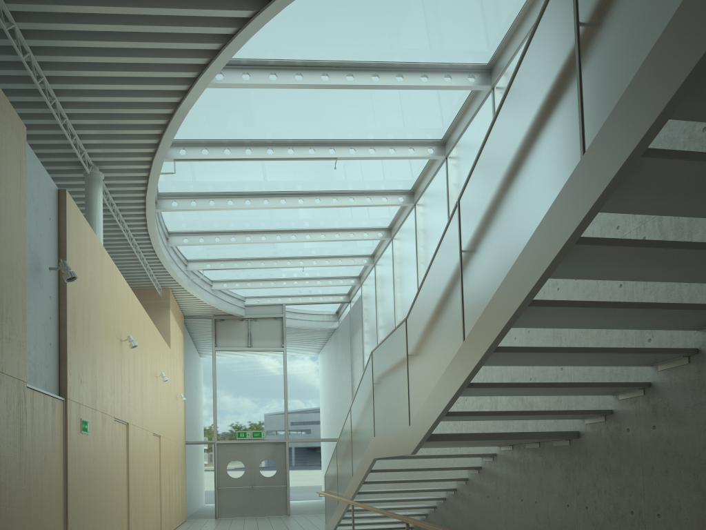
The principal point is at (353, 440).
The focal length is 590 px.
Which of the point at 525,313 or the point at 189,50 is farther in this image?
the point at 189,50

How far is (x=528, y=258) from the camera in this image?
9.78 feet

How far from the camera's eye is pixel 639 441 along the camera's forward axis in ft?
14.9

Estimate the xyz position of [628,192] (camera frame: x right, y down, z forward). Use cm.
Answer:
(121, -109, 256)

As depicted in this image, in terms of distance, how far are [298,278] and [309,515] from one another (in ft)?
21.3

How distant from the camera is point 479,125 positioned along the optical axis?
7.58 meters

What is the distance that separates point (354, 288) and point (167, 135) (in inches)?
383

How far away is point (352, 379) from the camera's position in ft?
55.5

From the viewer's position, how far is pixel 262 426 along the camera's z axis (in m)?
16.6

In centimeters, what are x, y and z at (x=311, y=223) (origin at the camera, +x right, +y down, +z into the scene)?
(-82, -427, 1153)

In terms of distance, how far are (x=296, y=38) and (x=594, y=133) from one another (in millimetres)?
5131

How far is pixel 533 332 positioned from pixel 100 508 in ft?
17.2

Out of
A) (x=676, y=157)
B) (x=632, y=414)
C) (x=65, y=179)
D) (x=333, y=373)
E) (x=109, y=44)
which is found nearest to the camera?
(x=676, y=157)

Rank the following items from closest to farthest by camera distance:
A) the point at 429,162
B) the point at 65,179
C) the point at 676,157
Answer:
the point at 676,157 → the point at 65,179 → the point at 429,162

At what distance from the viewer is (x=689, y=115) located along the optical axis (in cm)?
227

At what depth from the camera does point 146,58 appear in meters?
5.63

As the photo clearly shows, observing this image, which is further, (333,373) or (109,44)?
(333,373)

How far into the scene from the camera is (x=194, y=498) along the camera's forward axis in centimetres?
1617

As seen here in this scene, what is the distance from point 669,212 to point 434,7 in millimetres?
4697

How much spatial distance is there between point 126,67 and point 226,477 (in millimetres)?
11675

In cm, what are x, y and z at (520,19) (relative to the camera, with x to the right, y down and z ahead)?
(180, -452, 630)

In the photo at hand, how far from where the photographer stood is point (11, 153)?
4.40 metres

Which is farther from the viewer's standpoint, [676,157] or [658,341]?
[658,341]
